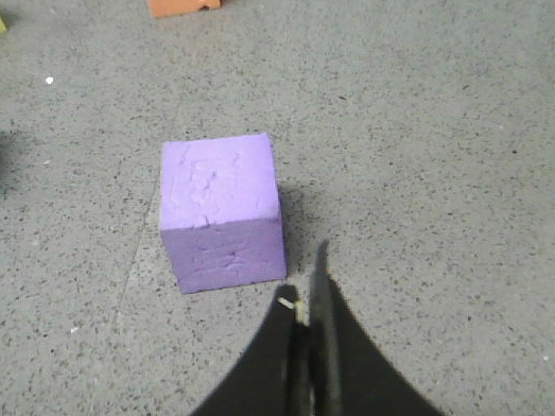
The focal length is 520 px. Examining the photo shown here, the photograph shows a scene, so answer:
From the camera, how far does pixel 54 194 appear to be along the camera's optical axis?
347mm

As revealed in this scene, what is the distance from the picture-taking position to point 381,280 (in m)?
0.29

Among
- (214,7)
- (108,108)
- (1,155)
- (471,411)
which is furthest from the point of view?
(214,7)

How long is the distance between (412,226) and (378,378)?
0.24m

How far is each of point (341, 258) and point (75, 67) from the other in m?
0.28

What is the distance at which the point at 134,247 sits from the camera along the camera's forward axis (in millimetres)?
317

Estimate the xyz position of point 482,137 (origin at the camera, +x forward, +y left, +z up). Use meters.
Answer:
(0.356, -0.142, 0.049)

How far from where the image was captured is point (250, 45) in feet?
1.44

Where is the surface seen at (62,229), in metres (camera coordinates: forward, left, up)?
(0.329, 0.132, -0.013)

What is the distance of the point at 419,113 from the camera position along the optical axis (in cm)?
37.5

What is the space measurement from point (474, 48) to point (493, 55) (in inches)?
0.66

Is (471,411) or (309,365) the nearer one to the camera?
(309,365)

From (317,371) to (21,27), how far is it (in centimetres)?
48.9

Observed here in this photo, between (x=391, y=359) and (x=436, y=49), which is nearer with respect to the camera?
(x=391, y=359)

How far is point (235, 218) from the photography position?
251 mm

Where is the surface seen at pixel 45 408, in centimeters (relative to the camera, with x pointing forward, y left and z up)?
(26.2, 11.1, -9.5)

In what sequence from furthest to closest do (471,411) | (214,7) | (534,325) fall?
(214,7) → (534,325) → (471,411)

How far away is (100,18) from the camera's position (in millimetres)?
477

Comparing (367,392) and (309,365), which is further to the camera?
(309,365)

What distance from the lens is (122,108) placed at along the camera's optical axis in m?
0.40

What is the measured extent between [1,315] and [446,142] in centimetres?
29.0

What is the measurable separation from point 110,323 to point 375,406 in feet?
0.79

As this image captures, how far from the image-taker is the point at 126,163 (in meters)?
0.36
